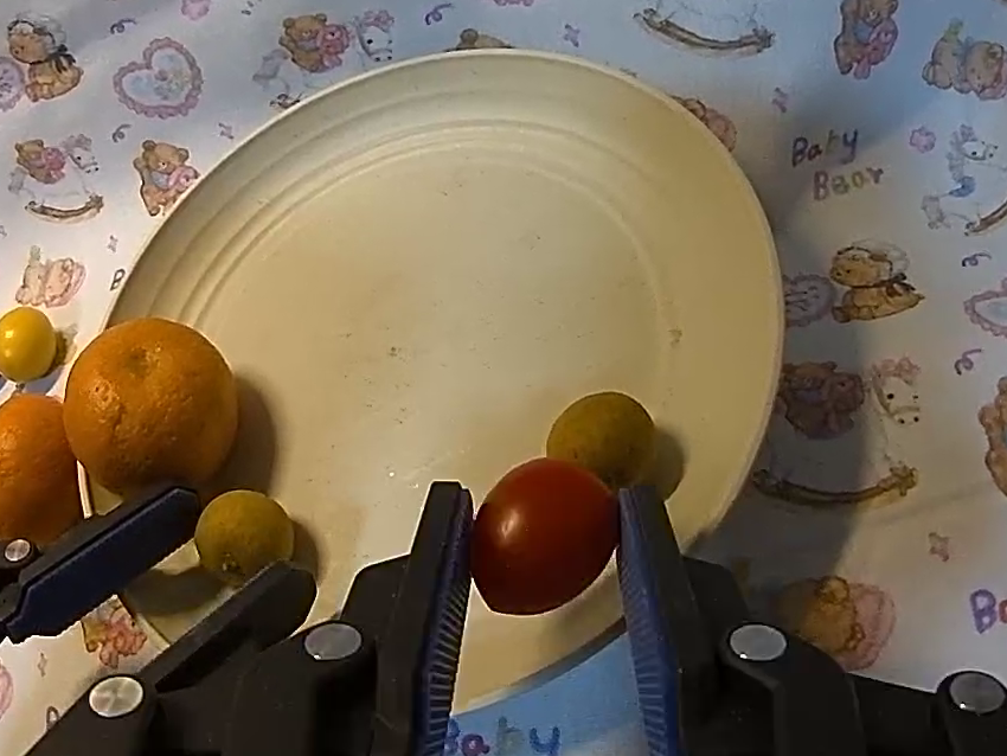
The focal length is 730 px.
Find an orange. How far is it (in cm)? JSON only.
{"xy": [152, 412], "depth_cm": 15.7}
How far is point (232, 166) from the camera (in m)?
0.22
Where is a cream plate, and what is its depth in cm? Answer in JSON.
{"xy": [455, 247], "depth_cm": 20.5}
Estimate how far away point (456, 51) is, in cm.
22.8
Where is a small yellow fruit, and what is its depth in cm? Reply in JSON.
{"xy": [244, 530], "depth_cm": 15.3}
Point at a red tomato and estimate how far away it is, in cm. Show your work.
Pixel: (546, 524)
Edges: (482, 595), (597, 479)
Apparent size = √((597 − 482)² + (595 − 479)²) = 163 px
Actual size ≈ 2.7 cm
Distance from the camera = focal length × actual size ÷ apparent size = 730 × 2.7 ÷ 163 = 12.1 cm
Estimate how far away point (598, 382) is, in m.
0.17
